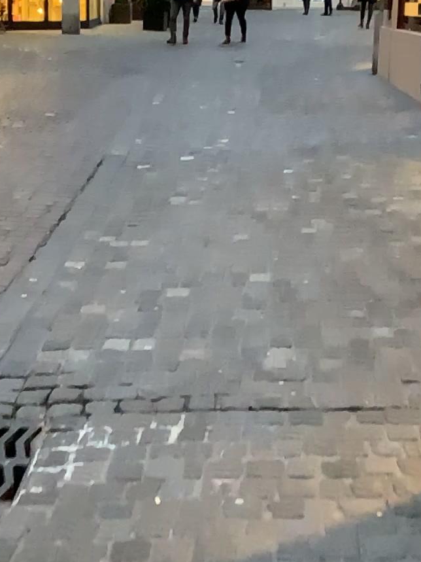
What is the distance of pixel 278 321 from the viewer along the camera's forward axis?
3.89 m

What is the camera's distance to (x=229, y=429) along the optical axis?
300 centimetres

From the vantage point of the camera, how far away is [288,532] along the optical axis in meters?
2.45

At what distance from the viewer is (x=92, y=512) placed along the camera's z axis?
255 centimetres

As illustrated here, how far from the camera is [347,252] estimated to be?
4731mm

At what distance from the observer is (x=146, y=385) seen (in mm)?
3340
